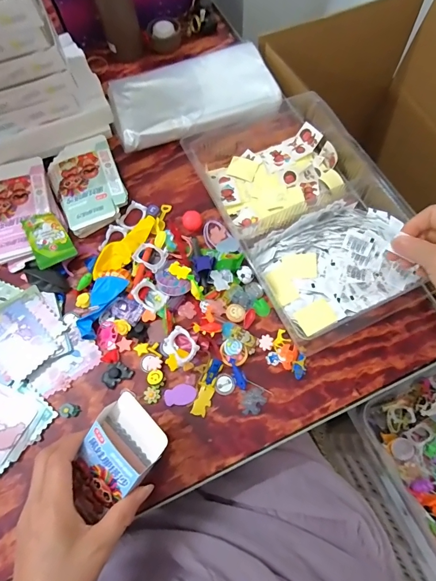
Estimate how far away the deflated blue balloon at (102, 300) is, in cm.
43.4
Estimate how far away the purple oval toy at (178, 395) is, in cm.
40.7
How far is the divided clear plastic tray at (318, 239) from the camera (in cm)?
46.7
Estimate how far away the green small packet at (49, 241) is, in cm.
46.6
